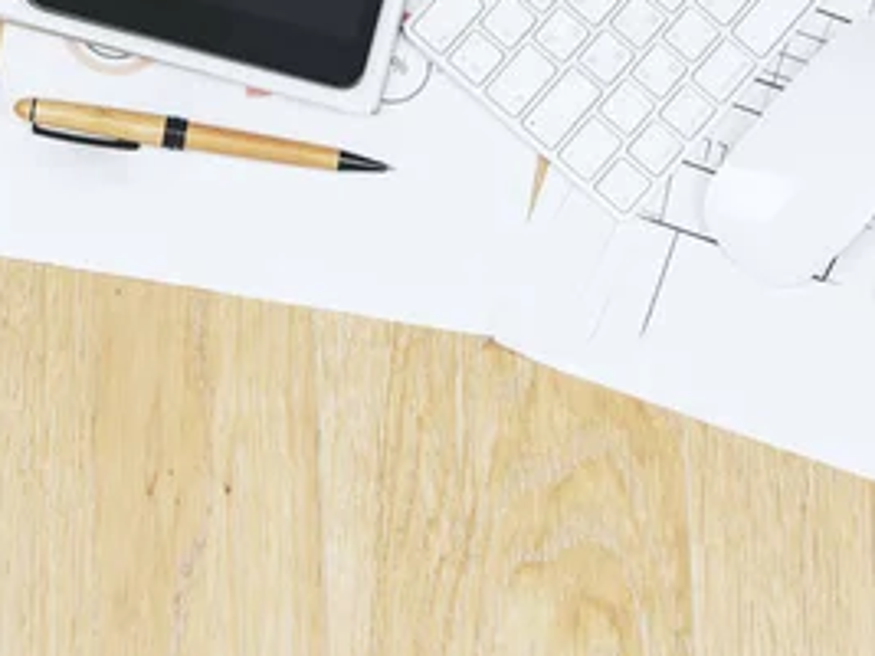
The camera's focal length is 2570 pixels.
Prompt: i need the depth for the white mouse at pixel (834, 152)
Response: Close to 97.2 cm.

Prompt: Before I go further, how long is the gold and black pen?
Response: 14.2 cm end to end.

